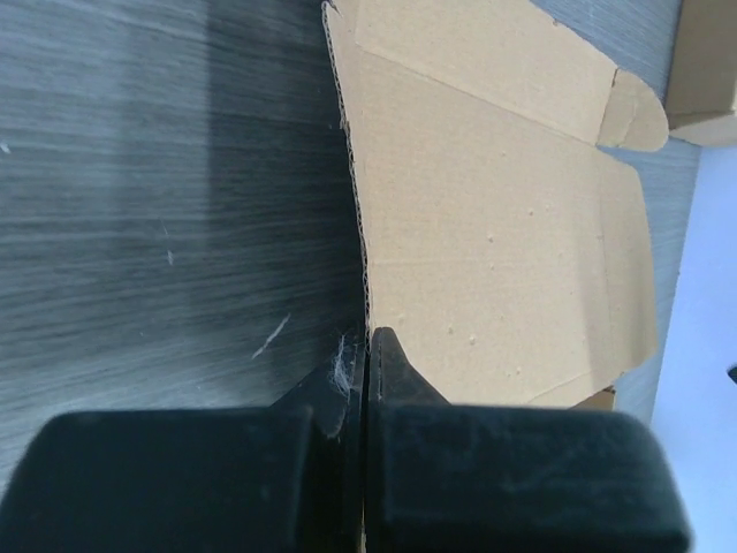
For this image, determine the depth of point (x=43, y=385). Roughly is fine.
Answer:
Estimated at 6 in.
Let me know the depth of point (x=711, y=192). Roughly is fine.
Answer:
Maybe 26 in.
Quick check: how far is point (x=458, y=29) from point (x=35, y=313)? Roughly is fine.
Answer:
About 9 in, straight-line.
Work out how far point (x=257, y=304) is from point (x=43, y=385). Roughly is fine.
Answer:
~3 in
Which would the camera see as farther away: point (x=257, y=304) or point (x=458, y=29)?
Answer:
point (x=458, y=29)
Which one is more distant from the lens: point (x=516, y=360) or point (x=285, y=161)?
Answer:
It would be point (x=516, y=360).
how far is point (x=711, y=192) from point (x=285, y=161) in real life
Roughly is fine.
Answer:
Looks like 29 in.
